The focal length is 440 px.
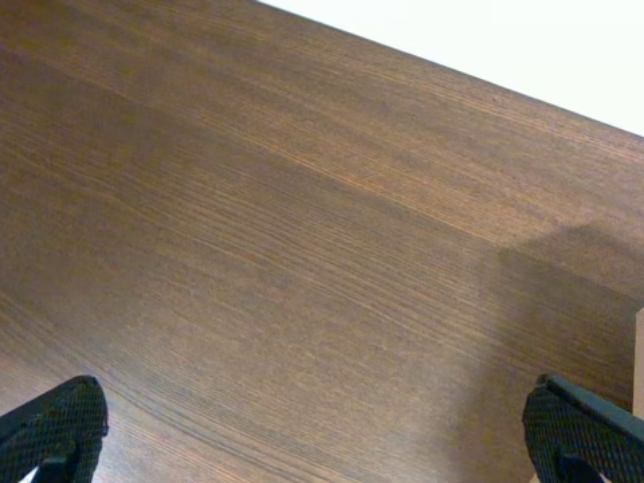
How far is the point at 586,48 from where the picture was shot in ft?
1.13

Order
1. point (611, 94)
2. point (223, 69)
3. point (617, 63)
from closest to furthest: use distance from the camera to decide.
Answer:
point (617, 63) < point (611, 94) < point (223, 69)

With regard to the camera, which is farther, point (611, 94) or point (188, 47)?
point (188, 47)

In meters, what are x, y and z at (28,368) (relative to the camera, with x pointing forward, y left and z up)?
(0.408, 0.276, -0.120)

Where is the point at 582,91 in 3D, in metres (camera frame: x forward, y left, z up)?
(0.394, -0.239, 0.137)

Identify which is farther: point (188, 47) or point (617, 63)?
point (188, 47)

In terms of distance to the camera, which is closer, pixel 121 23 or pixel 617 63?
pixel 617 63

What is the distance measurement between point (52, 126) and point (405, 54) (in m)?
0.37

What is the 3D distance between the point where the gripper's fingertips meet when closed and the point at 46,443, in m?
0.05

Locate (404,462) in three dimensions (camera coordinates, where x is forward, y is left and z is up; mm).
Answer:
(377, -72, -192)

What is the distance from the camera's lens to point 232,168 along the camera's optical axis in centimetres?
43.0

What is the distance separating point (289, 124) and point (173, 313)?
0.21 meters

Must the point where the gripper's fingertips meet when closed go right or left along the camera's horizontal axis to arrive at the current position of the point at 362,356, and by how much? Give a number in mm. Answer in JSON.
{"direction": "right", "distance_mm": 37}

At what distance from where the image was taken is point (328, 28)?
1.472ft

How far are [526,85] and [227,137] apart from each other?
296 mm

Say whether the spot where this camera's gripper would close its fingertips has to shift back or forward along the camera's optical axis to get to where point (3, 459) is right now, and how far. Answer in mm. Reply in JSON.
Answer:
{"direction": "back", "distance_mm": 30}

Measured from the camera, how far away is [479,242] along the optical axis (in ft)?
1.33

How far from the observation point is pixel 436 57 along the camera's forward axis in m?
0.43

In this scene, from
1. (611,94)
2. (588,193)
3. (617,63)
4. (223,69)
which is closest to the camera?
(617,63)

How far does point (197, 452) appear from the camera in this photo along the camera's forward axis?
0.39m

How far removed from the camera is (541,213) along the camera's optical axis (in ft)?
1.33

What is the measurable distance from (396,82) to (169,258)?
11.11 inches

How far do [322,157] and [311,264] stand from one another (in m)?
0.11

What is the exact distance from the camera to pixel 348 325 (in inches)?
15.69

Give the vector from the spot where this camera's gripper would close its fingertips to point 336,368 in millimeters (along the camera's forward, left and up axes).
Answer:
(298, -13, -80)

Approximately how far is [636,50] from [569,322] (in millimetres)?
228

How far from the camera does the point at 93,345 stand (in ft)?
1.34
